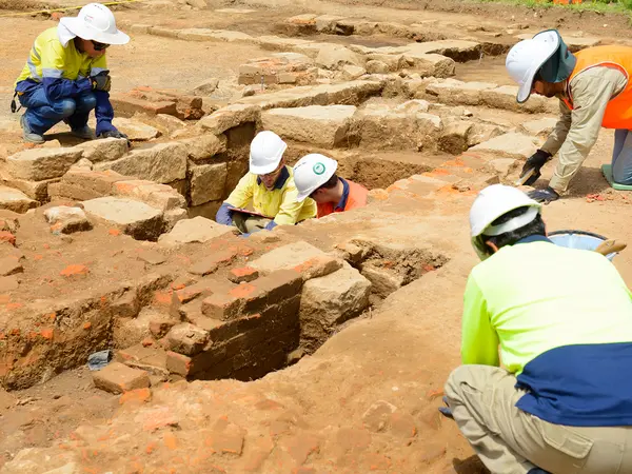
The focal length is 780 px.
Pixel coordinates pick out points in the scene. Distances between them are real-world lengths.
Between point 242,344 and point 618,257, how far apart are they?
259 cm

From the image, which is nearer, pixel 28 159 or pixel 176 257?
pixel 176 257

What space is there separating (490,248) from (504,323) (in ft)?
1.16

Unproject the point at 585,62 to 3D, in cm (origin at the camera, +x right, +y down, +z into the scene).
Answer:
(197, -128, 575)

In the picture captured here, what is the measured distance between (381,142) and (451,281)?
381cm

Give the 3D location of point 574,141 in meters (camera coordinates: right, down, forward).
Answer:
(1.94, -0.72, 5.88)

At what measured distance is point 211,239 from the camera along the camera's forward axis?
17.0ft

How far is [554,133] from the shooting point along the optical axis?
252 inches

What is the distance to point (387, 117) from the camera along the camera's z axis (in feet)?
27.3

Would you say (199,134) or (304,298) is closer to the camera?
(304,298)

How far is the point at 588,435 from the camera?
2.48m

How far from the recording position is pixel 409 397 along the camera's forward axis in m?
3.60

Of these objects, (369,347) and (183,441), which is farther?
(369,347)

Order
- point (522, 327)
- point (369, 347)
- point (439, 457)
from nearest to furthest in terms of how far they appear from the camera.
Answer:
point (522, 327) < point (439, 457) < point (369, 347)

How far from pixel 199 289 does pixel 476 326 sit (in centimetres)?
195

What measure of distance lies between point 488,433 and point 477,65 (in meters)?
9.88

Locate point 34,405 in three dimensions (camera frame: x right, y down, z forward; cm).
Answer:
(-138, 82, 384)

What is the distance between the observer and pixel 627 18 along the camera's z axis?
1391 centimetres

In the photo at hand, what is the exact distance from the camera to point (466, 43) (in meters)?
12.2

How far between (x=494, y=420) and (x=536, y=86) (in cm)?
363

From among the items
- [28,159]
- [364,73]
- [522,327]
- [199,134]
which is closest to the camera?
[522,327]

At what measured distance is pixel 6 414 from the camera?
3.66 m

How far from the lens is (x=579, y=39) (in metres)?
12.2
